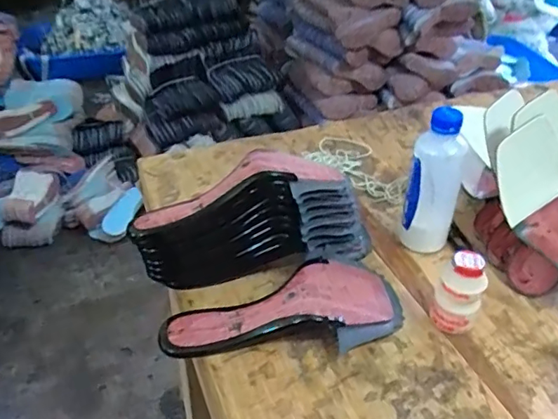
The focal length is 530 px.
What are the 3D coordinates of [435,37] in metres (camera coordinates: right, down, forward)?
(0.585, -0.641, 1.965)

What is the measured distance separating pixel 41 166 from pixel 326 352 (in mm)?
1517

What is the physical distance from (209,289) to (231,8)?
1.625m

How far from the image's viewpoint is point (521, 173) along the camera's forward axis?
0.580 m

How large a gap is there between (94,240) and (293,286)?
1.261 metres

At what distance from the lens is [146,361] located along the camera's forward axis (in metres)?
1.293

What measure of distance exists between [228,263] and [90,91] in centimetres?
202.4

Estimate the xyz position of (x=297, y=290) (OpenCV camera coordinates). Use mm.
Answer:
(19, 81, 522)

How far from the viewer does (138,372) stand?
1.273 meters

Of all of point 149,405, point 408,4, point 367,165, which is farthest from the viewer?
point 408,4

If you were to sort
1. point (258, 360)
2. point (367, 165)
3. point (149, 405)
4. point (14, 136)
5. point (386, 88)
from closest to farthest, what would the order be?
point (258, 360), point (367, 165), point (149, 405), point (14, 136), point (386, 88)

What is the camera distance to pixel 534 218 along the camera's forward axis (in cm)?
59.6

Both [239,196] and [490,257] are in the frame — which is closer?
[239,196]

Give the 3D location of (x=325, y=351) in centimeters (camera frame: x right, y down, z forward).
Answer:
(4.6, 14.2, 52.6)

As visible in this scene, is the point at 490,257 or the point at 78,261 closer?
the point at 490,257

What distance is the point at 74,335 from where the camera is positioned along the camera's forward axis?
1343 millimetres

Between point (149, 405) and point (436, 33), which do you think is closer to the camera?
point (149, 405)

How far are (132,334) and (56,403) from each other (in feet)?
0.753

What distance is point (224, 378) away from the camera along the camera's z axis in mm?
492

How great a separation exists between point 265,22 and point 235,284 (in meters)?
1.773

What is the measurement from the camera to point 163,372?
49.70 inches

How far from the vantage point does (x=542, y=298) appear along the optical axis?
0.585 metres

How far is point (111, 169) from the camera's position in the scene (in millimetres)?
1764
